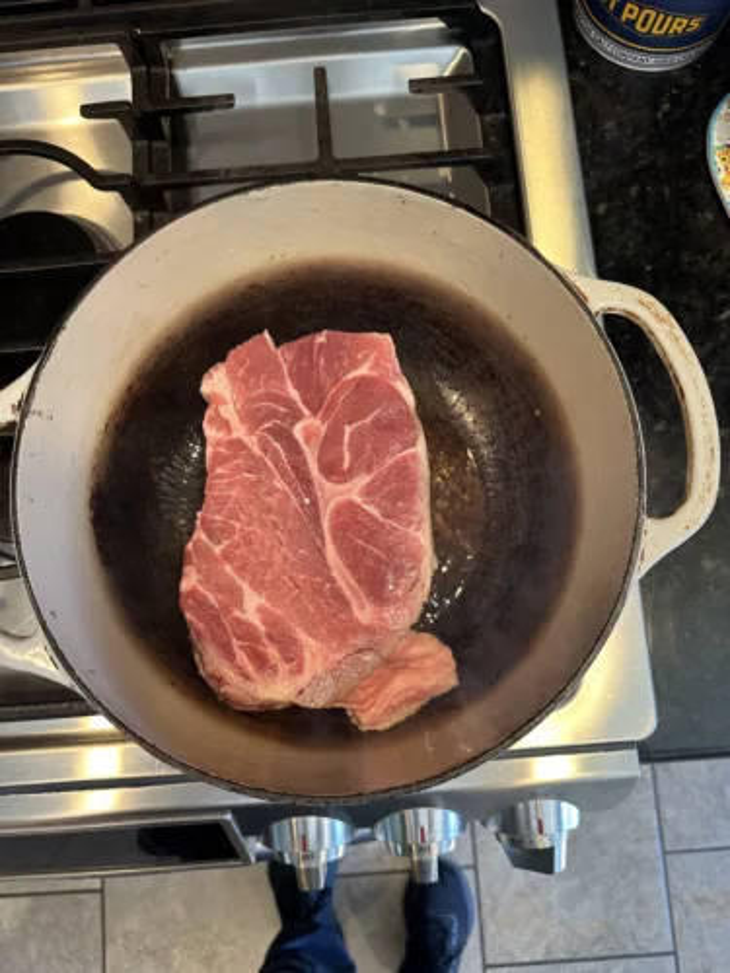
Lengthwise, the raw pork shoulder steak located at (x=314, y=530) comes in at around 7.6 in.
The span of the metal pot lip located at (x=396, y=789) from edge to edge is 11.0 in.
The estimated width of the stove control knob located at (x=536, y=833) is 1.8 in.
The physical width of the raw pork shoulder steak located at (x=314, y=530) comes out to 4.9 in.
